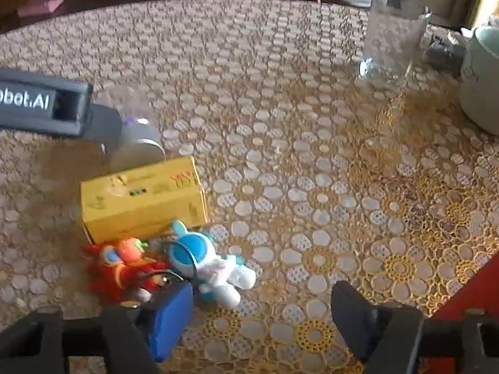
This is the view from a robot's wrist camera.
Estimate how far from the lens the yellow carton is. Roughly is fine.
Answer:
0.20 m
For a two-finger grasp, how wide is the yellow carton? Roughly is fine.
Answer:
0.04 m
